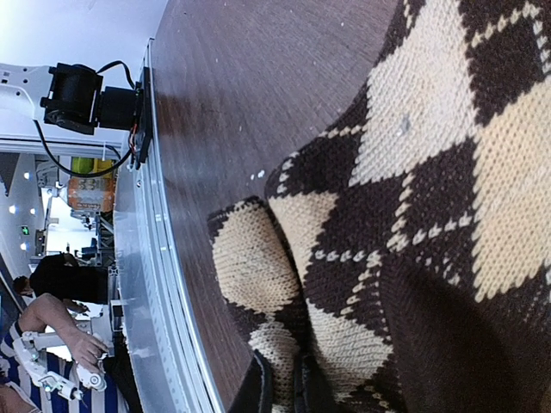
### Please report the distance between the lens and the spot at (505,182).
approximately 4.6 cm

### Would you say the spot at (89,222) sits under 200 cm away from the camera? Answer yes or no.
no

### So which is further, the spot at (243,357) or the spot at (61,215)?
the spot at (61,215)

### What depth does the camera see the spot at (57,148) at?
approximately 60.5 cm

### Tell me the distance from the viewpoint to the spot at (263,349).
approximately 7.9 cm

### depth of the spot at (132,261)
approximately 42.4 cm

